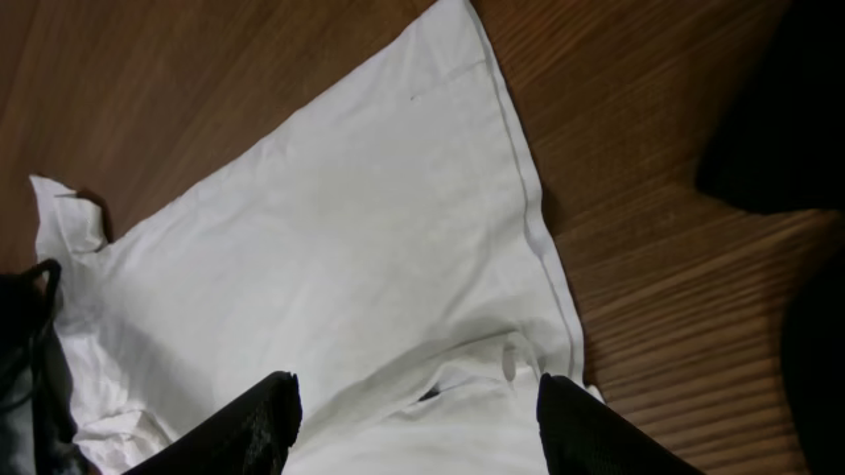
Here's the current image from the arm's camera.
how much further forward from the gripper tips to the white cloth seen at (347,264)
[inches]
7.7 in
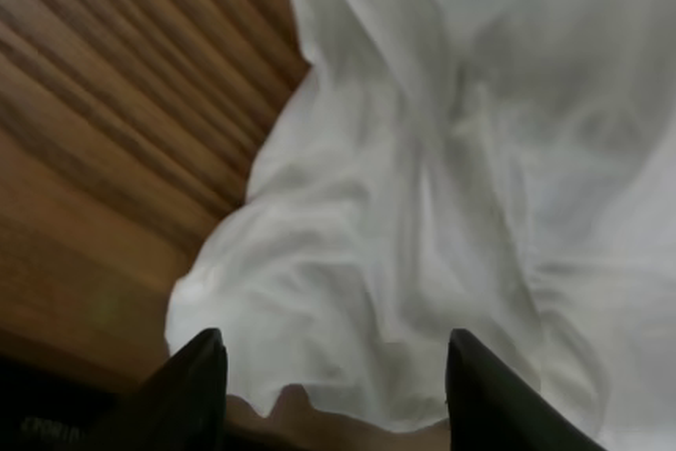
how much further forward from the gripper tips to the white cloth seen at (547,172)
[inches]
2.8 in
